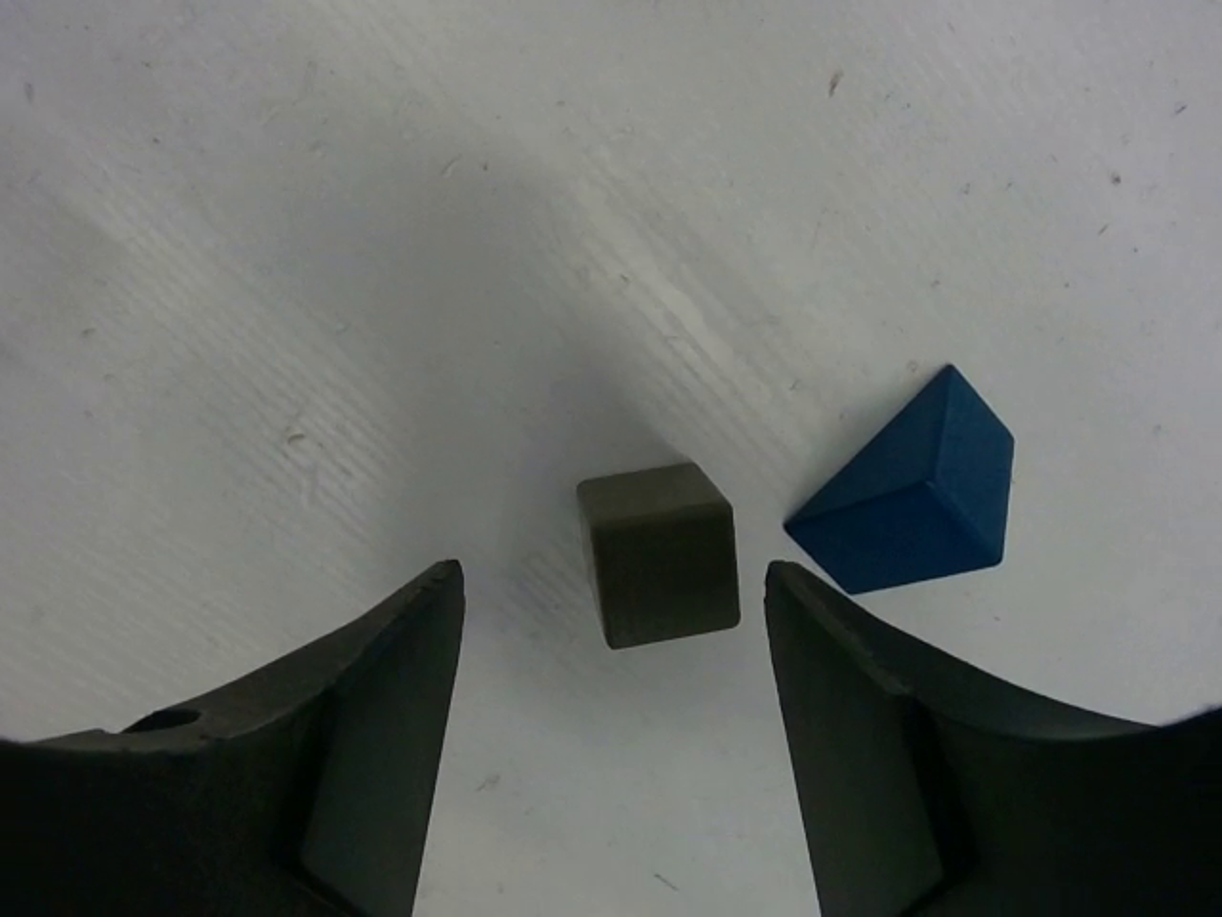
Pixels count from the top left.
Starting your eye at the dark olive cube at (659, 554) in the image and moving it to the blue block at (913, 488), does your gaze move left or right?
Right.
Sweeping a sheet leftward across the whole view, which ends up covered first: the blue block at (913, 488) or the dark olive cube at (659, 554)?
The blue block.
